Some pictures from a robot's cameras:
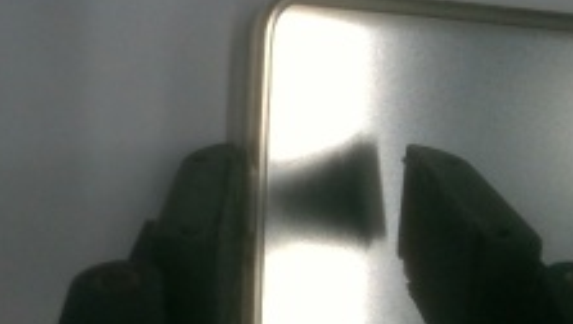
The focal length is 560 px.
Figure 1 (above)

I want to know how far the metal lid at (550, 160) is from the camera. 5.1 in
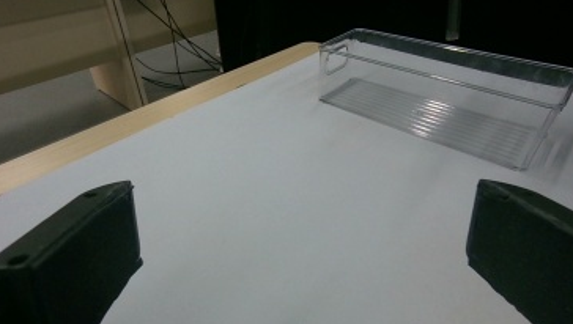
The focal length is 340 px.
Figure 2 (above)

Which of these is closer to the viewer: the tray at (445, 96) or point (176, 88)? the tray at (445, 96)
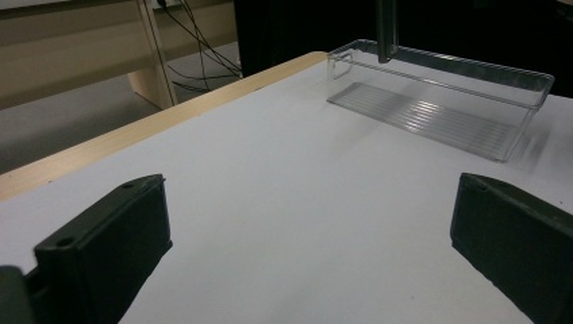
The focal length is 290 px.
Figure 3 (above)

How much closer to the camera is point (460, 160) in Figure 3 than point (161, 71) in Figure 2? 70.1 in
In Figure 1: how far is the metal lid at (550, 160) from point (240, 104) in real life 2.9 in
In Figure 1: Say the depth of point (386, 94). 4.6 in
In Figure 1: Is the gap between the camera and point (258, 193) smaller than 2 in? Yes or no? no
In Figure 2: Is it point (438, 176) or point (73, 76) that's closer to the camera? point (438, 176)
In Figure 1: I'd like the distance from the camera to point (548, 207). 5.1 in
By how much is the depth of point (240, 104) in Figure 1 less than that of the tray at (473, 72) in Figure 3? 10.5 in
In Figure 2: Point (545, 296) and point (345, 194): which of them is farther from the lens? point (345, 194)
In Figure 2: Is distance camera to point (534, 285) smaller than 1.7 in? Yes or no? no
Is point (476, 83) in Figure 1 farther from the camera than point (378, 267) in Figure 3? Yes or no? no
